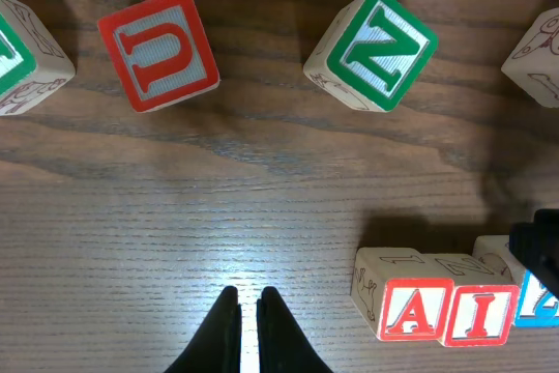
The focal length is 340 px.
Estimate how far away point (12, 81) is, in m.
0.103
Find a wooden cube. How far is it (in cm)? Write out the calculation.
Pixel: (402, 291)
Edge pixels: (351, 294), (451, 294)
Span in the image = 451 - 351 = 100 px
Actual span ≈ 4.2 cm
Depth = focal length × actual span / span in the image = 340 × 4.2 / 100 = 14.3 cm
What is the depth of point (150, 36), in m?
0.103
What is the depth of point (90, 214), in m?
0.146
